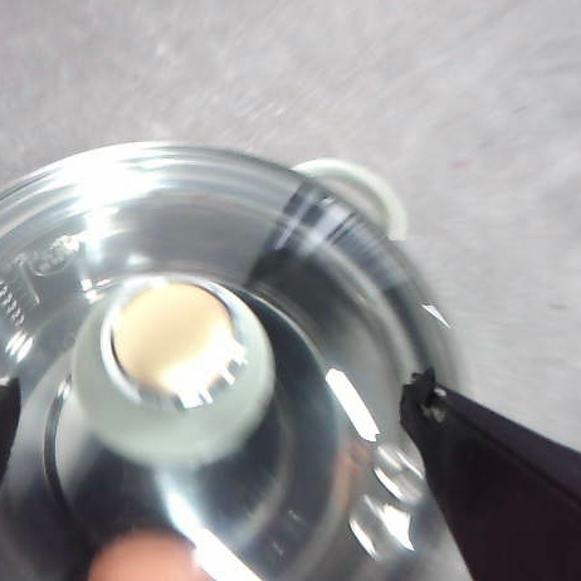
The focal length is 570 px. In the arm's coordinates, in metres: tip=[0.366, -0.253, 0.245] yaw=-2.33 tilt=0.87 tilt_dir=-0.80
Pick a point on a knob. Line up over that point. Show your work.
Knob: at (172, 374)
Going straight down, the gripper lands at: (206, 463)
Offset right in the image ≈ -0.011 m
Offset up in the image ≈ 0.022 m
Image right, in the arm's axes = (cos(yaw), sin(yaw)) = (cos(-2.33), sin(-2.33)) = (-0.688, -0.725)
Image up, in the arm's axes = (-sin(yaw), cos(yaw)) = (0.725, -0.688)
Move = offset right × image right + offset up × image up = -0.011 × (-0.688, -0.725) + 0.022 × (0.725, -0.688) = (0.024, -0.007) m
Target = tip + move = (0.366, -0.253) + (0.024, -0.007) = (0.390, -0.260) m
Length of the move = √(0.024² + (-0.007)²) = 0.025 m
Lined up to begin with (within 0.02 m)? 0.025 ≥ 0.02, so no
